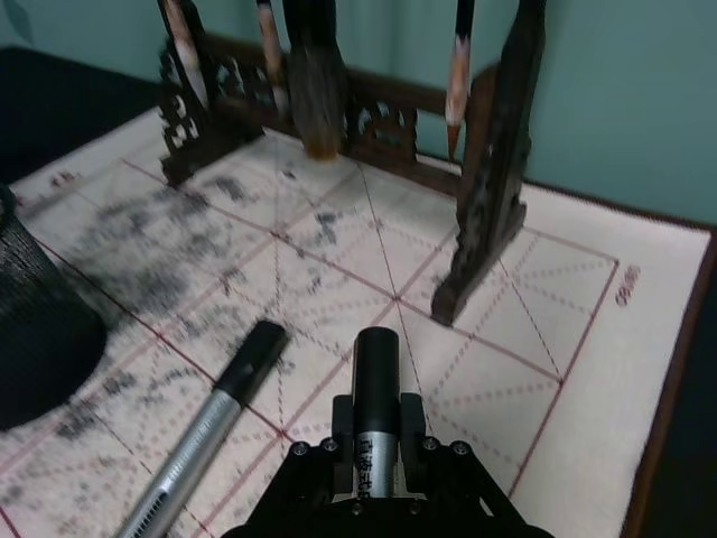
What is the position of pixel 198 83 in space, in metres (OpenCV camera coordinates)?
(-0.112, -0.133, 0.313)

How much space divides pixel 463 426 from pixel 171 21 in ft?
0.976

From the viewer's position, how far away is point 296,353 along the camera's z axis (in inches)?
9.50

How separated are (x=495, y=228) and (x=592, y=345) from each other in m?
0.079

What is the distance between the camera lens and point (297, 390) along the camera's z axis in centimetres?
22.6

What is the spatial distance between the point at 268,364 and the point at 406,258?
0.112 metres

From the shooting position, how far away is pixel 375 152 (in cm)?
26.3

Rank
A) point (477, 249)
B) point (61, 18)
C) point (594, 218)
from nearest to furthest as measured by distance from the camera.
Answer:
point (477, 249) → point (594, 218) → point (61, 18)

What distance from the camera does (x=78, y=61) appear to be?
579mm

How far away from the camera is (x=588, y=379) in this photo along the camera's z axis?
0.217 metres

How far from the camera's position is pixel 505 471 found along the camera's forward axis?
0.191 meters

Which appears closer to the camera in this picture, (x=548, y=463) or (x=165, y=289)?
(x=548, y=463)

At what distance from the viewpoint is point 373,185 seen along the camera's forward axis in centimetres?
34.0

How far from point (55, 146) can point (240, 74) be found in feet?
0.789

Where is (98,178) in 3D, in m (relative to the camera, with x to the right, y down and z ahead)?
(-0.223, -0.078, 0.378)

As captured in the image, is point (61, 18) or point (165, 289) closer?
point (165, 289)

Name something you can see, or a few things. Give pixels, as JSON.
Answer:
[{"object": "water-based marker", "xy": [376, 393]}]

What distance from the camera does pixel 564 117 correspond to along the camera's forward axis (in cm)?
29.6
